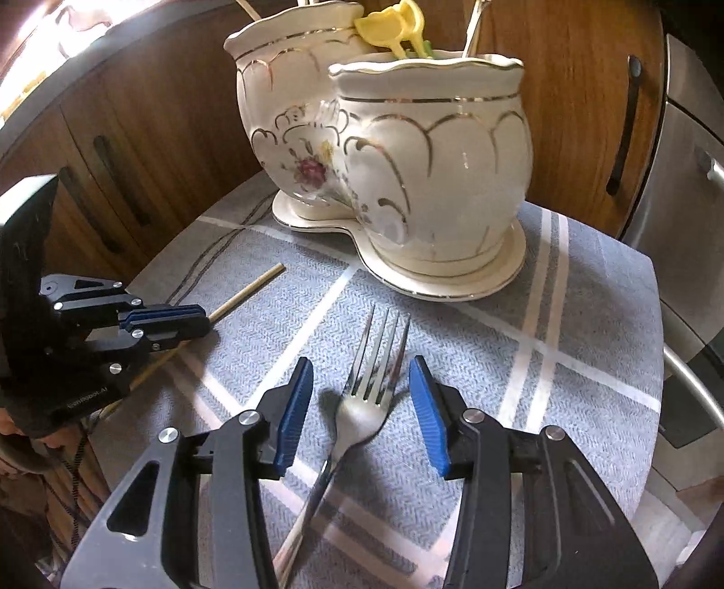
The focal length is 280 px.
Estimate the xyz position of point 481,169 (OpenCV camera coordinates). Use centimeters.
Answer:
(4.1, -4.3, 8.0)

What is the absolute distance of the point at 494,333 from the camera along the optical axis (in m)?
0.131

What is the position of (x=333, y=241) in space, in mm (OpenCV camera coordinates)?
(-18, -39, 195)

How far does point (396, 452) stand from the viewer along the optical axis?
10.5 cm

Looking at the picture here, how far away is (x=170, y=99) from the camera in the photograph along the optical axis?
23.4cm

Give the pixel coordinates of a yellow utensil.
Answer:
[393, 22]

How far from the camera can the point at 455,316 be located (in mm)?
142

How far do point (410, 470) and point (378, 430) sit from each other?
0.076ft

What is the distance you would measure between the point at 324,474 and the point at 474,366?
8.5 centimetres

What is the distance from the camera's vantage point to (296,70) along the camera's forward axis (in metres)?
0.097

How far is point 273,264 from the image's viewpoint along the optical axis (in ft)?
0.629

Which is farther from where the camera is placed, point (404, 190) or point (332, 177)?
point (332, 177)

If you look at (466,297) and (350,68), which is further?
(466,297)

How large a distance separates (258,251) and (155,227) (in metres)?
0.257

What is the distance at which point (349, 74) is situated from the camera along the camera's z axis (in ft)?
0.232

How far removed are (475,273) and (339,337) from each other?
0.077 m

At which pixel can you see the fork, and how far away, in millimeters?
(362, 399), 123 millimeters

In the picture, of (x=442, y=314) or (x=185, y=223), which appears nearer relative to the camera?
(x=442, y=314)

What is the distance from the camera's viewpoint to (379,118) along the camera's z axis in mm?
78
